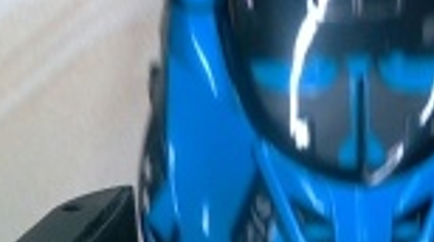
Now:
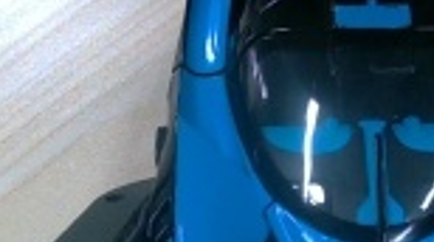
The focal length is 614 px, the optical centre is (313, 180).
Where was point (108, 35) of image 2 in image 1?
out of view
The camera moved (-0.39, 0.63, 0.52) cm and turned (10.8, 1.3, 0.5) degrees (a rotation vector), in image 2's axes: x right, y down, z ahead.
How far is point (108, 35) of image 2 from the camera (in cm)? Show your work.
In image 1: out of view, so can't triangulate
Depth by eye ≈ 13.7 cm
